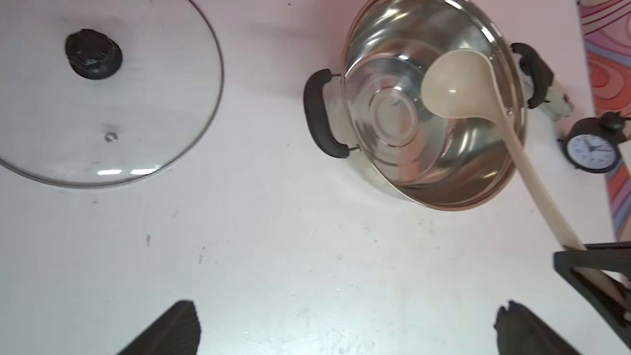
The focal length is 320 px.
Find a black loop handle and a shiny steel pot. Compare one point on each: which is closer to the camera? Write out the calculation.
Black loop handle: pixel (314, 101), depth ≈ 31.5 cm
Shiny steel pot: pixel (439, 160), depth ≈ 50.1 cm
Compare the depths: 31.5 < 50.1
Closer to the camera: black loop handle
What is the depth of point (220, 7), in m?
0.420
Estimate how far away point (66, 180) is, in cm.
32.8
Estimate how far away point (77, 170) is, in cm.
33.3
